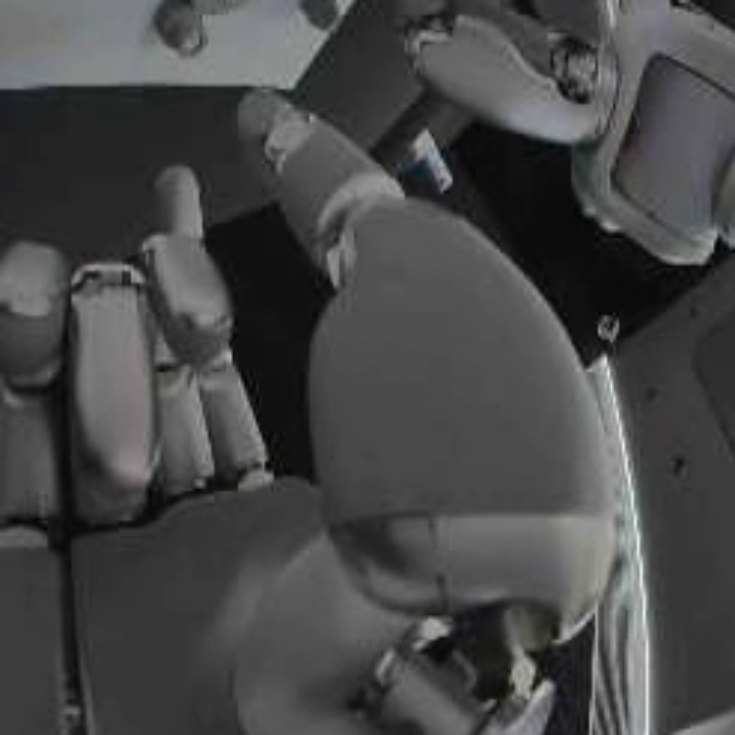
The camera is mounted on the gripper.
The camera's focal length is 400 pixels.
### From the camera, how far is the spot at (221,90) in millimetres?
223

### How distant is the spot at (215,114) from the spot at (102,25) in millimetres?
136

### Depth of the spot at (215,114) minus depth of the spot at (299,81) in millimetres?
-55

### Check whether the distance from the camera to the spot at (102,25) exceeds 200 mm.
no

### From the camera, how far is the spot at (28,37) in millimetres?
85

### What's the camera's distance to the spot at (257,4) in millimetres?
174

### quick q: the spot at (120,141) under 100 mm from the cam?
no

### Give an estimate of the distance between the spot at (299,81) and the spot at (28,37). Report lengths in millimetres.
244

